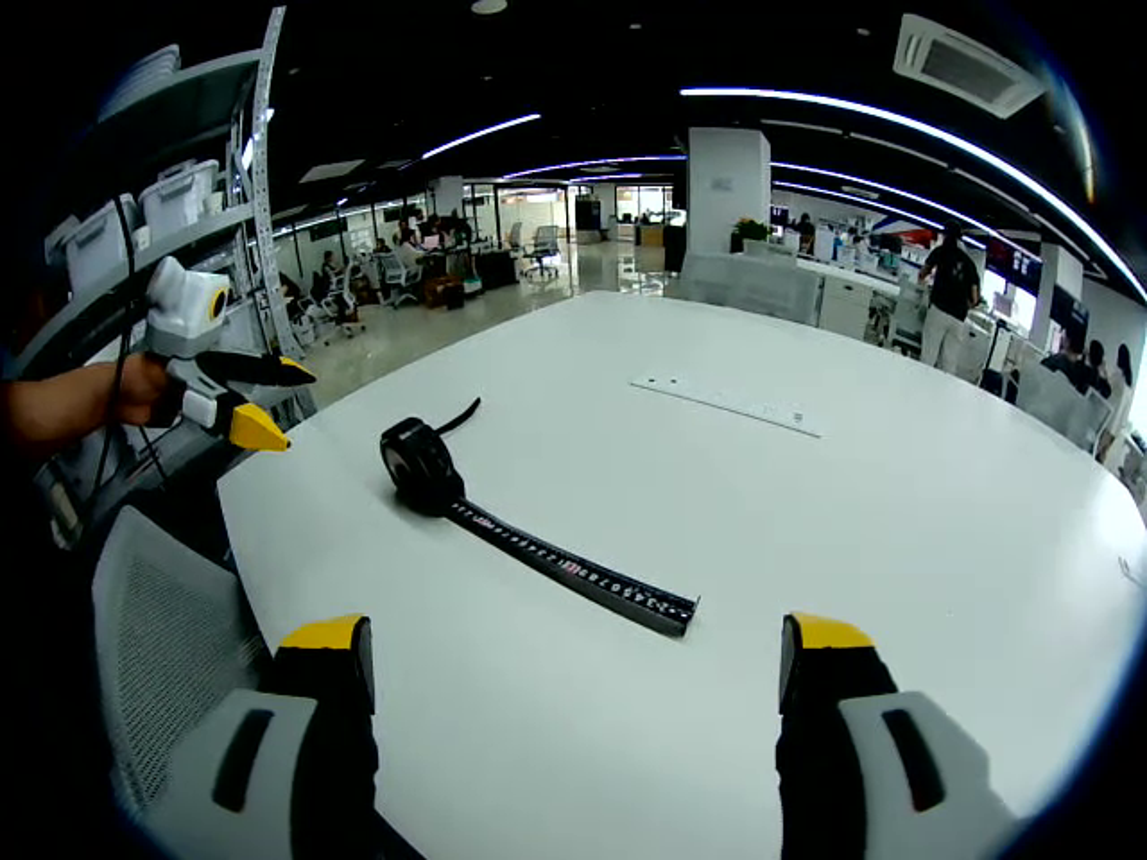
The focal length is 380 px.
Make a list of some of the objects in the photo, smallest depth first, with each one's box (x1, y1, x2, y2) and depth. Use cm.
1. black tape measure: [380, 401, 697, 638], 32.8 cm
2. white ruler: [631, 374, 823, 439], 55.9 cm
3. office chair: [676, 253, 821, 326], 93.0 cm
4. white cabinet: [819, 276, 873, 340], 246.3 cm
5. green potted plant: [731, 217, 769, 253], 291.6 cm
6. office chair: [299, 262, 366, 346], 369.1 cm
7. office chair: [378, 253, 421, 308], 445.9 cm
8. office chair: [523, 226, 559, 276], 535.2 cm

